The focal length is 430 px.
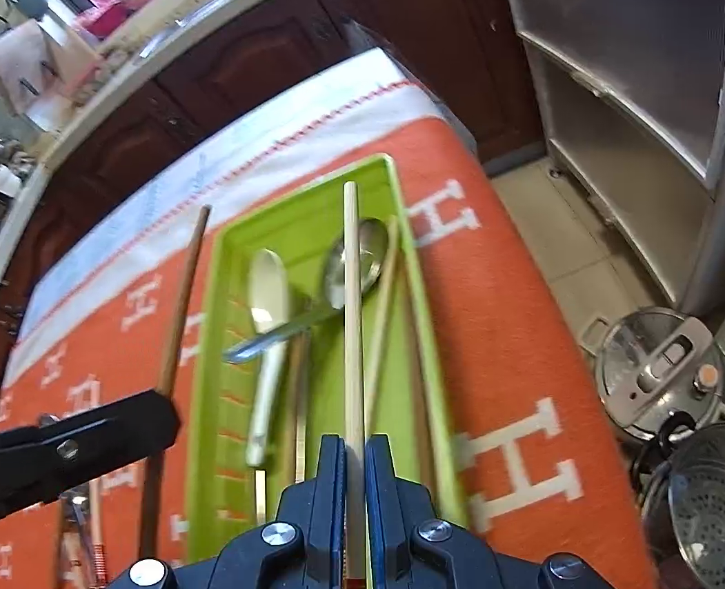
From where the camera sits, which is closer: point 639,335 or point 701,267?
point 701,267

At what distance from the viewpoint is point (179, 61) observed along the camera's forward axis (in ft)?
2.445

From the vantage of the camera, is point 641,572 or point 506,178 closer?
point 641,572

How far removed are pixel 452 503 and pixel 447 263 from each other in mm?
141

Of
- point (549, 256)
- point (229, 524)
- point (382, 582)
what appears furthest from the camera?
point (549, 256)

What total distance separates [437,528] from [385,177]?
8.05 inches

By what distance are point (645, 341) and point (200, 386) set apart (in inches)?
30.27

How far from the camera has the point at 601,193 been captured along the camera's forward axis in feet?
2.792

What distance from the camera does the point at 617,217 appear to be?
0.805m

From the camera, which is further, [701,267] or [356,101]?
[701,267]

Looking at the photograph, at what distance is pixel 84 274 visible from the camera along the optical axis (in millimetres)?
485

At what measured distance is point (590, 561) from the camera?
12.5 cm

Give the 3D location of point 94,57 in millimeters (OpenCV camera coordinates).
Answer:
(-883, -838, 1055)

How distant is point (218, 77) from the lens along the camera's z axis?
2.631 ft

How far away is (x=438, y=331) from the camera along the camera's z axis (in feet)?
0.702

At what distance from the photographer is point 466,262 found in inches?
9.05

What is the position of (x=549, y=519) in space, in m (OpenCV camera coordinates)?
(0.078, 0.089, 0.143)

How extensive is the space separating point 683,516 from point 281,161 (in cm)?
71.0

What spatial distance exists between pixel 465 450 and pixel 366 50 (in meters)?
0.871

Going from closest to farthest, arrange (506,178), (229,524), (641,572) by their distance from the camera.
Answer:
(641,572)
(229,524)
(506,178)

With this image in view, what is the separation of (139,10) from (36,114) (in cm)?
49.8

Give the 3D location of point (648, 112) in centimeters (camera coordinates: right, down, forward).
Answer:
(44.3, -29.9, 50.8)

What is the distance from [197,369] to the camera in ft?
0.685
